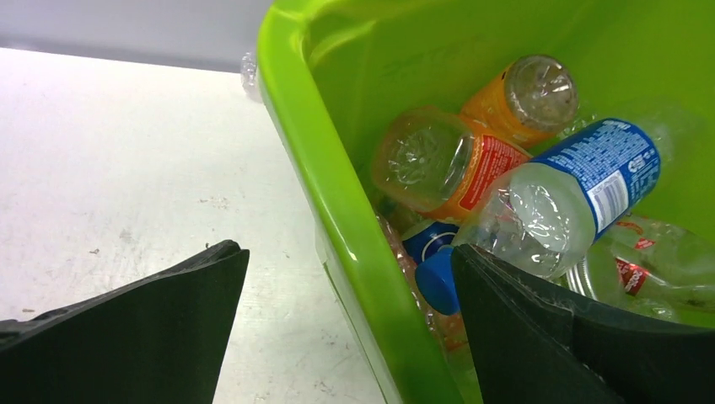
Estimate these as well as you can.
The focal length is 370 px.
Of two statements, 'the bottle at column 524, row 104 is left of the centre' and 'the bottle at column 524, row 104 is right of the centre', which is false, the first or the second? the first
Mirror this picture across its vertical midline: is the bottle at column 524, row 104 now right or left of centre? left
